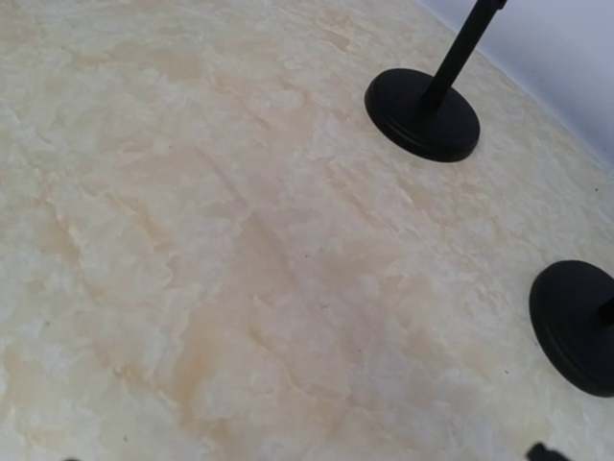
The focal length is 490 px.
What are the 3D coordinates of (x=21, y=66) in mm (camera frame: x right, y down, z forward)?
(-223, -131, 346)

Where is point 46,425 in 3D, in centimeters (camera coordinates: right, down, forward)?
(-12.5, 9.5, 21.3)

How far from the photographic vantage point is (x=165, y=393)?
24.0 centimetres

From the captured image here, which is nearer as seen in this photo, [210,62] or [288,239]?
[288,239]

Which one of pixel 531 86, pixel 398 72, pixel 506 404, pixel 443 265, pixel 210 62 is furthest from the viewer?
pixel 531 86

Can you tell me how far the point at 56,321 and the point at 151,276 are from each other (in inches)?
2.34

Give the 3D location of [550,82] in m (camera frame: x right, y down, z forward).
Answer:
(0.303, -0.182, 0.547)

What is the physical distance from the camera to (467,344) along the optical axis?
0.31m

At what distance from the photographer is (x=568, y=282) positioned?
34.9 centimetres

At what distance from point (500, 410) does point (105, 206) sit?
11.06 inches

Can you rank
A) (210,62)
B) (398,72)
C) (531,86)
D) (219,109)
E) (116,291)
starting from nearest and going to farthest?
(116,291) < (219,109) < (210,62) < (398,72) < (531,86)

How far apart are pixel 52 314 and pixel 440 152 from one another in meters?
0.32

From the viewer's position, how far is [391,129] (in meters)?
0.41

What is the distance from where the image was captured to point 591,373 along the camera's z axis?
30.6 centimetres

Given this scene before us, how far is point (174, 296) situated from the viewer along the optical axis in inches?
10.78

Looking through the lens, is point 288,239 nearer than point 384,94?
Yes

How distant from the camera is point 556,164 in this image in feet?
1.53

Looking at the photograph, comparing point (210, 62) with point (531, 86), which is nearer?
point (210, 62)

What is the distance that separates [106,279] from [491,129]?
385 mm

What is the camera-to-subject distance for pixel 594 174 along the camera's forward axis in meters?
0.48

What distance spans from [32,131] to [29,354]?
0.17 m

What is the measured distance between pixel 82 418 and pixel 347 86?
0.35 metres

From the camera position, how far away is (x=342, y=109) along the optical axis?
417mm
